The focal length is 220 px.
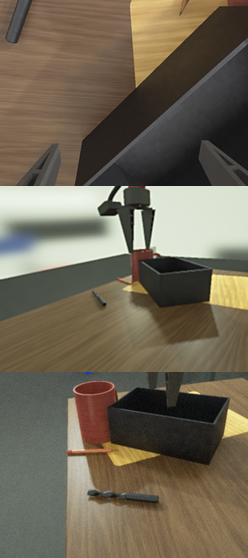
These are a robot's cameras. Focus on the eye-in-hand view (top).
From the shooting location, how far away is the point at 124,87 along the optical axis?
0.806 ft

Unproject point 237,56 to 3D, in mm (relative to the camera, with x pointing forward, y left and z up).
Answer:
(240, -122, 39)

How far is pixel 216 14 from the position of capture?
0.704 ft

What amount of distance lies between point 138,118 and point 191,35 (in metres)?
0.10

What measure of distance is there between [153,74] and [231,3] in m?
0.10

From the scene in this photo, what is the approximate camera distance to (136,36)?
0.741 feet

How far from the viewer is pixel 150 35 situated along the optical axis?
0.23 meters

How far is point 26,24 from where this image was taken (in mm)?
212

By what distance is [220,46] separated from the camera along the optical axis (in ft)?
0.56

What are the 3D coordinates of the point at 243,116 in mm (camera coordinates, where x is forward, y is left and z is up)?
(269, -143, -29)

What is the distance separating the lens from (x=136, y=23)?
8.71 inches

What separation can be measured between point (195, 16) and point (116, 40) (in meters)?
0.08

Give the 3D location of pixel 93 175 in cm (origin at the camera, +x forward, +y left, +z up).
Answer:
(18.5, 2.7, -7.1)

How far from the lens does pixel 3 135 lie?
25.6 cm

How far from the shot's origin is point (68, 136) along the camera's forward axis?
0.26 metres
